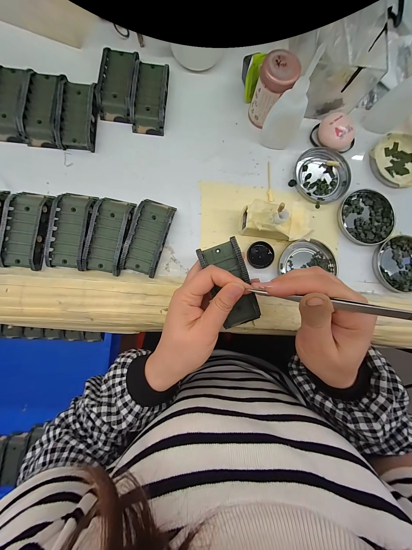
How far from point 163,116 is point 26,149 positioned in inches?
7.36

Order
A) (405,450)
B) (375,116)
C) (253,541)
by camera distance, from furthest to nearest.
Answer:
(375,116) → (405,450) → (253,541)

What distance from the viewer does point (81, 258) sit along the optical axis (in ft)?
0.80

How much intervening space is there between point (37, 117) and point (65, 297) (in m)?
0.24

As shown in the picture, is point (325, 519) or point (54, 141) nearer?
point (325, 519)

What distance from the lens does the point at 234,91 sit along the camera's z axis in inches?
11.40

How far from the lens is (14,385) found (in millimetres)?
462

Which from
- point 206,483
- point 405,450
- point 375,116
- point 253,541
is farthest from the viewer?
point 375,116

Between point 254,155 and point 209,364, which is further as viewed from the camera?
point 209,364

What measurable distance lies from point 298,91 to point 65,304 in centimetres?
36.5

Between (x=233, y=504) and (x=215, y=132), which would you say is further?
(x=215, y=132)

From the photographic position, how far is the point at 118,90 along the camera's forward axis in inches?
10.64

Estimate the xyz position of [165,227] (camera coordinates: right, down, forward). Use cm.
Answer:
(-5.0, -5.9, 25.2)

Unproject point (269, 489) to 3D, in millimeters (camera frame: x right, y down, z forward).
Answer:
(48, 162, 152)

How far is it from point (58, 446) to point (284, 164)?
1.456 ft

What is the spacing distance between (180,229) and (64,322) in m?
0.19

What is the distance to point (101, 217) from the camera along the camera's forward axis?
25.3 centimetres

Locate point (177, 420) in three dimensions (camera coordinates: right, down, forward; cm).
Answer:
(-2.7, 13.4, 18.6)

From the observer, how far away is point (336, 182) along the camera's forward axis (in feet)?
0.95

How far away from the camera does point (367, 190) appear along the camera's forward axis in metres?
0.29

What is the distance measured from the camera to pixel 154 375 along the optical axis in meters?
0.20

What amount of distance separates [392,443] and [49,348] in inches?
25.82

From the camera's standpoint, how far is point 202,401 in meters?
0.21
